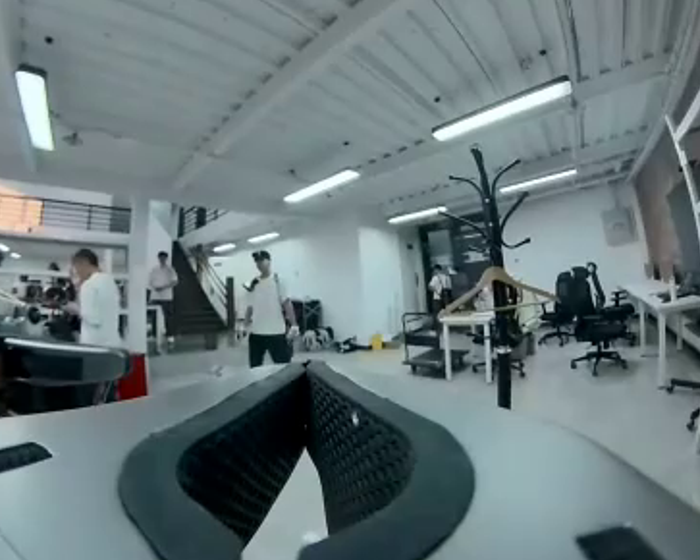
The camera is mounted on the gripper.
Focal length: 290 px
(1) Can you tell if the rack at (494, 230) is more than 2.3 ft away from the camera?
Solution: yes
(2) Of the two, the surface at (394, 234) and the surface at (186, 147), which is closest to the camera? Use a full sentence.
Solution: Of the surface at (394, 234) and the surface at (186, 147), the one in front from the camera's view is the surface at (186, 147).
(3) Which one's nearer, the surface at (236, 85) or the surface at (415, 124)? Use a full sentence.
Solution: Of the surface at (236, 85) and the surface at (415, 124), nearest the camera position is the surface at (236, 85).
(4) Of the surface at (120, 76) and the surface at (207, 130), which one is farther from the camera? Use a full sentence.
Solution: When the surface at (207, 130) and the surface at (120, 76) are compared by camera distance, the farther is the surface at (207, 130).
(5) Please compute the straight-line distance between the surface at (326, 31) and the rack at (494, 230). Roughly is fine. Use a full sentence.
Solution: The actual distance between the surface at (326, 31) and the rack at (494, 230) is close to 5 ft.
